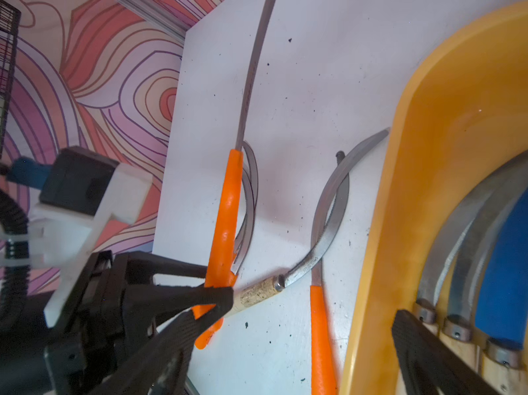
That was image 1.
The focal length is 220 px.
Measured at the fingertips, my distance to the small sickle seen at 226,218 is 122 mm.
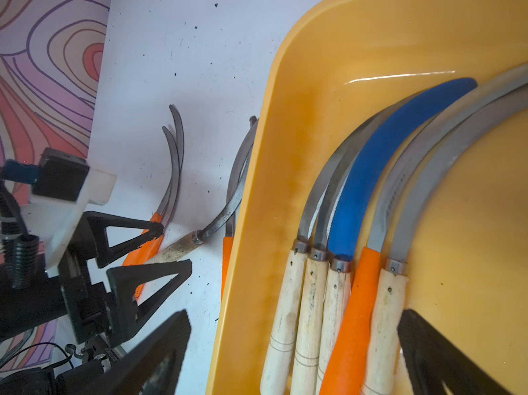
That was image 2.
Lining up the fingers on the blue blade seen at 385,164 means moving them 72 mm to the right and 28 mm up.
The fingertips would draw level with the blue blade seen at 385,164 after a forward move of 116 mm.
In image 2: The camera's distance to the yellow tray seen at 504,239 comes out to 150 mm.
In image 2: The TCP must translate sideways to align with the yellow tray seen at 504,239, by 140 mm to the right.
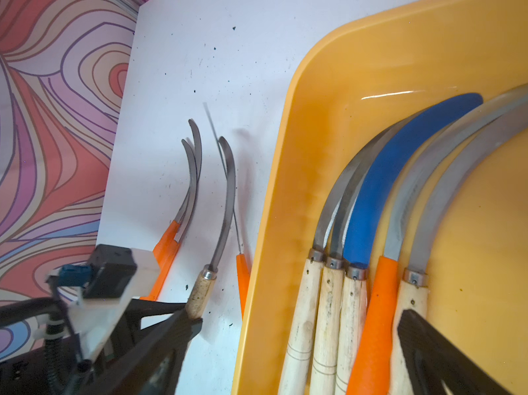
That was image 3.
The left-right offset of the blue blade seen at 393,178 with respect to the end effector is 85 mm to the right.
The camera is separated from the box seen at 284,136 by 189 mm.
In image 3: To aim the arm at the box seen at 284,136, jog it 12 mm to the left and 47 mm up.
